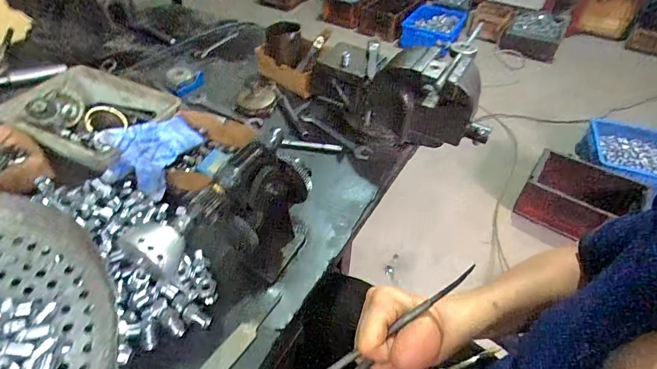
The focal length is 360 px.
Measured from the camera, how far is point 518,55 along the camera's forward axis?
2106 millimetres

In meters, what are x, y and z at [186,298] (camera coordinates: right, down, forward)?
(-0.165, 0.133, 0.427)

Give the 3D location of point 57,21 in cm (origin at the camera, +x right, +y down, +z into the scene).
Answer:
(-66.3, -39.9, 90.2)

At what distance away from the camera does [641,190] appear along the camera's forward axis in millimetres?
1354

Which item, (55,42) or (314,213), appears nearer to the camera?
(314,213)

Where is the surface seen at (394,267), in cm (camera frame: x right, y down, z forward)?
(21.7, 27.3, 119.1)

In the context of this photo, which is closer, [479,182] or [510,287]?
[510,287]

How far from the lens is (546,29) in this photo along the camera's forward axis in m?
2.28

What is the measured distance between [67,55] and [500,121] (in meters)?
1.78

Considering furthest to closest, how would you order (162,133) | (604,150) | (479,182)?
(479,182)
(604,150)
(162,133)

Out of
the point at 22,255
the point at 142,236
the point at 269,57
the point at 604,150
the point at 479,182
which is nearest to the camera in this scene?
the point at 142,236

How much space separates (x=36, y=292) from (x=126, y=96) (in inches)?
15.83

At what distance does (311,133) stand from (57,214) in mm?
404

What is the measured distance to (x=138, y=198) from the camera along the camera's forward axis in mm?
541

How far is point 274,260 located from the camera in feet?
1.59

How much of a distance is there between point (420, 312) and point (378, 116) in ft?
1.44

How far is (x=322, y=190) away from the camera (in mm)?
593

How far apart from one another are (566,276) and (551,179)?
3.805 feet

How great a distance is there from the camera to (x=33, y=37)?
36.93 inches

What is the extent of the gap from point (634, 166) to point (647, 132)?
0.27 metres

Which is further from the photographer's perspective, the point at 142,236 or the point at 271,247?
the point at 271,247

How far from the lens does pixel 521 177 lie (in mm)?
1891

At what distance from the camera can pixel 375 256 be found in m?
1.19
